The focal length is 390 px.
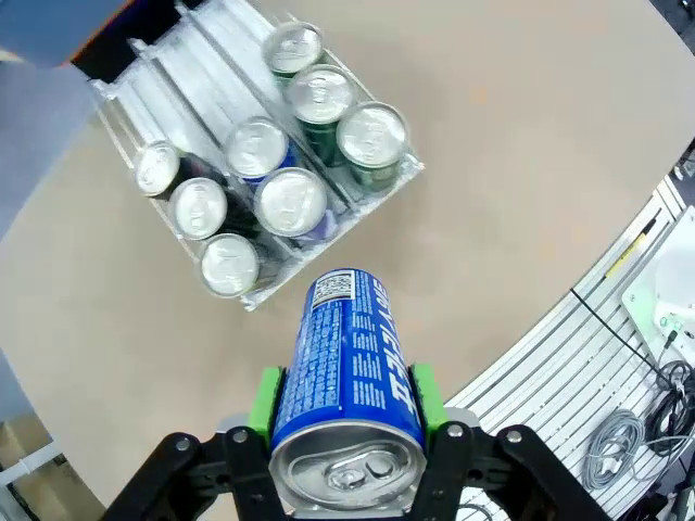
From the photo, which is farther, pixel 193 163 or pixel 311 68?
pixel 193 163

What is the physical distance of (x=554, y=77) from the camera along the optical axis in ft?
1.316

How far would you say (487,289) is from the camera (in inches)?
16.19

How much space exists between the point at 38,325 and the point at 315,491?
579mm

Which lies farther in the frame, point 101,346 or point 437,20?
point 101,346

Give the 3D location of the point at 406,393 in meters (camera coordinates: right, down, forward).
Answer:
(0.019, 0.042, 0.119)

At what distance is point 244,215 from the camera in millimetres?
351

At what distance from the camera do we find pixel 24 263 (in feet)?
1.496

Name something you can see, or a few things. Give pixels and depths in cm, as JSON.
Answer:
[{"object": "can", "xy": [345, 358], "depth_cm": 12.5}, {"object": "dispenser", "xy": [205, 49], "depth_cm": 42.9}]

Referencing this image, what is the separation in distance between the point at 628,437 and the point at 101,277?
2.855 ft

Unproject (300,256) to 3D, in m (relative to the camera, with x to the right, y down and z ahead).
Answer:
(-0.051, -0.007, 0.416)

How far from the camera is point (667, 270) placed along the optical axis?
1.644ft

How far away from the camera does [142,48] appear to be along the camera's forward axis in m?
0.420

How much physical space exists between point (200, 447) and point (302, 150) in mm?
359

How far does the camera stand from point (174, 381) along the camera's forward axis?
437 mm

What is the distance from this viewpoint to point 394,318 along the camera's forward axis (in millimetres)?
419

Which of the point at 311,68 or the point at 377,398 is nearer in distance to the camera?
the point at 377,398

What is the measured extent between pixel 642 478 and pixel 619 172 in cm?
59.0
